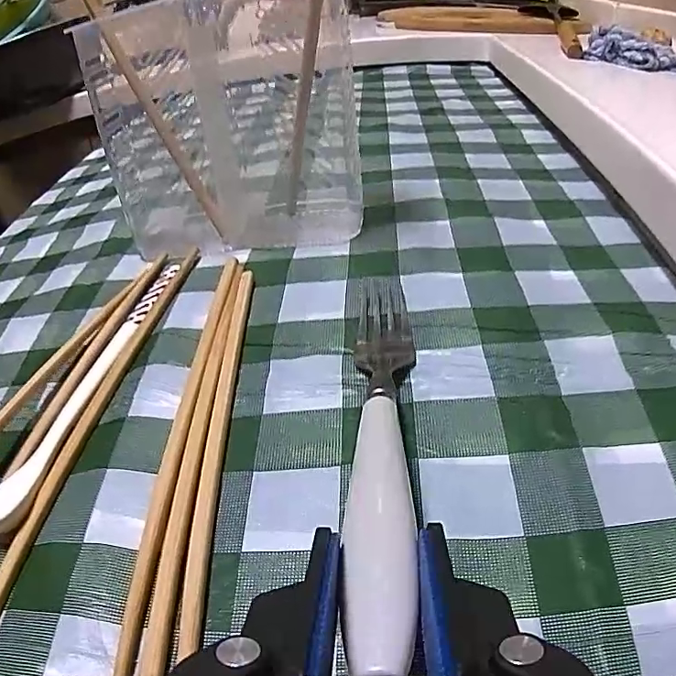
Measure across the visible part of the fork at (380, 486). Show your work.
True size ≈ 1.5 cm
Edges: (349, 486), (409, 486)
Size in the image = 409 - 349 = 60 px
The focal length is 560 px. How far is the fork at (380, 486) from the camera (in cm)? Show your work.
Distance = focal length · true size / size in the image = 560 · 1.5 / 60 = 14.0 cm
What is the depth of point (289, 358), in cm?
23.4
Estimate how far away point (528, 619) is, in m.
0.145
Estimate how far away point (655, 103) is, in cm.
34.2
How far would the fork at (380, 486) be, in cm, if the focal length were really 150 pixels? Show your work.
Distance = focal length · true size / size in the image = 150 · 1.5 / 60 = 3.8 cm
